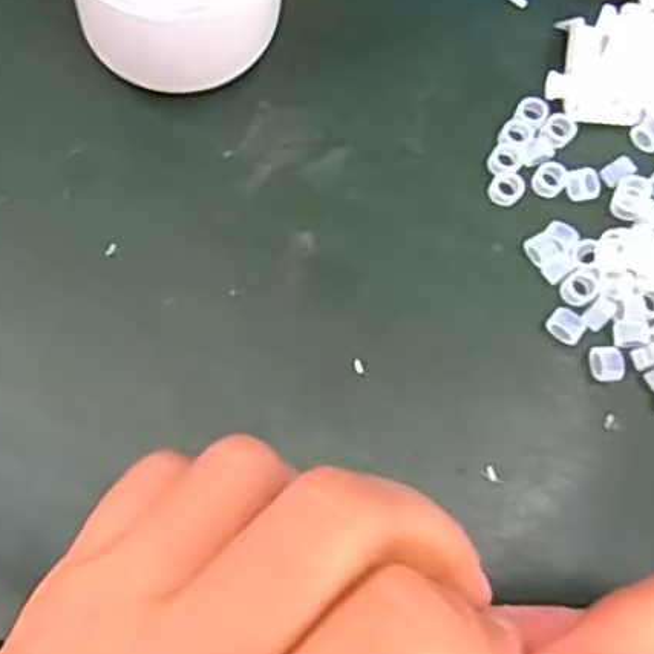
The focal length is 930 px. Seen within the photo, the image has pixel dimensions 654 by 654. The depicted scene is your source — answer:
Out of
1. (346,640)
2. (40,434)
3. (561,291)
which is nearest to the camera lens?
(346,640)

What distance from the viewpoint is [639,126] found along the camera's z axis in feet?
0.887

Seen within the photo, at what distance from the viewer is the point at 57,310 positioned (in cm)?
24.2

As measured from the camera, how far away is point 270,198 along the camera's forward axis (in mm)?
256

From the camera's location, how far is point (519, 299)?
0.844 ft

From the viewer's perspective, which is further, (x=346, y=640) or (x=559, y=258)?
(x=559, y=258)

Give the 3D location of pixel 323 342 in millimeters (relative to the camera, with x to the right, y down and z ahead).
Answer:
(-1, 4, 249)

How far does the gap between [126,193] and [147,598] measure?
12.6 cm

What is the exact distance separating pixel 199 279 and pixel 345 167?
53 mm

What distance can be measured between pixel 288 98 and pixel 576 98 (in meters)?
0.082

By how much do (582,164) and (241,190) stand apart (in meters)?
0.095

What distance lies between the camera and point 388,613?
0.502ft

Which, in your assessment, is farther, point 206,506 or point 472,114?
point 472,114

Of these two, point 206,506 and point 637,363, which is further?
point 637,363

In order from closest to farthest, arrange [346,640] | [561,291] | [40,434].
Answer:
[346,640]
[40,434]
[561,291]

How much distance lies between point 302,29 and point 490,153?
0.065 meters

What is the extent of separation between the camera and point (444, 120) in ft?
0.881

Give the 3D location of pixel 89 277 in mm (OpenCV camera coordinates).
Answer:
(-64, -13, 246)

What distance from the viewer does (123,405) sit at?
23.9 centimetres

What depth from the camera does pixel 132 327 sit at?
0.246 meters

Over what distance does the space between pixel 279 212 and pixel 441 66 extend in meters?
0.067

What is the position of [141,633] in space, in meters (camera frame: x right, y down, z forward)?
(-0.031, 0.051, 0.158)

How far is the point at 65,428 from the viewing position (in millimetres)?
235
